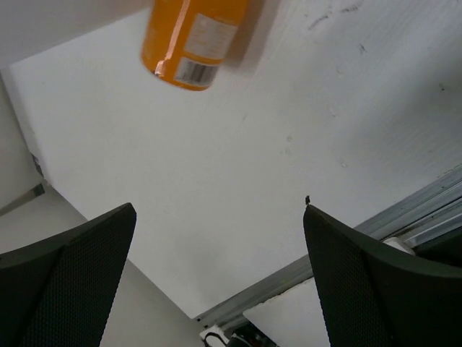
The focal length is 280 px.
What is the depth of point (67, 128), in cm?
57.0
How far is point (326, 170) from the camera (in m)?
0.26
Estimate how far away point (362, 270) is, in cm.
8.4
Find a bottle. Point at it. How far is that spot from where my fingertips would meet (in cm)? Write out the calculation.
Where the fingertips would meet: pixel (219, 209), depth: about 14.9 cm
Bottle: pixel (190, 32), depth: about 18.7 cm
Ahead = object depth - fingertip depth = 18.7 - 14.9 = 3.8 cm
Right of the fingertips: about -2.1 cm
Down from the fingertips: about -11.3 cm
Distance = sqrt(ahead^2 + right^2 + down^2) = sqrt(3.8^2 + (-2.1)^2 + (-11.3)^2) = 12.1 cm
